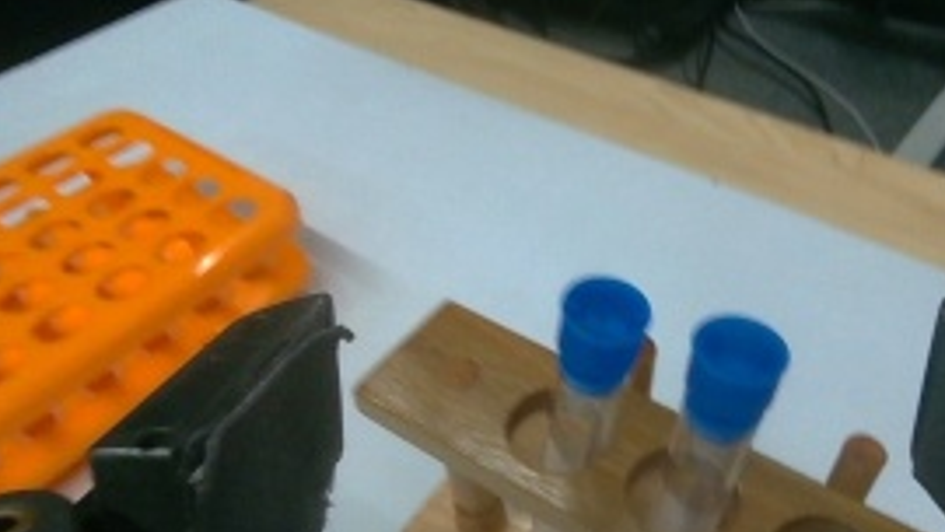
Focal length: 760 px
<question>Would a gripper starting at the right edge of the image have more or less risk of hitting the blue-capped test tube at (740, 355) than one at the left edge?</question>
<answer>more</answer>
<question>To keep a napkin apart from the blue-capped test tube, which side of the photo, left or right, should it be placed on?</question>
<answer>left</answer>
